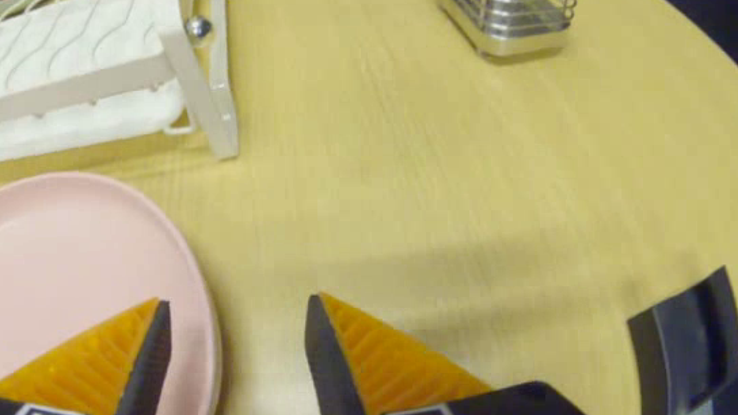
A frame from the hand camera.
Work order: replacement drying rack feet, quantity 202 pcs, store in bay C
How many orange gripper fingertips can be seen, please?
Two fingertips.

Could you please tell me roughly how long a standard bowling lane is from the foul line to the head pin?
It is 60 feet, or about 18.3 metres, long.

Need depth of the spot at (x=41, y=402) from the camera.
0.070 meters.

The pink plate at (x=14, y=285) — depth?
0.170 meters.

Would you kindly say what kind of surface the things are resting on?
They are on a light, wood-look tabletop with a curved edge.

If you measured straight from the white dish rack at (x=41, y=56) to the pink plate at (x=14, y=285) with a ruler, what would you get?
0.239 meters.

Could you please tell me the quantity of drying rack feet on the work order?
202 pcs

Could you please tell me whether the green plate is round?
It's round, but pink, not green.

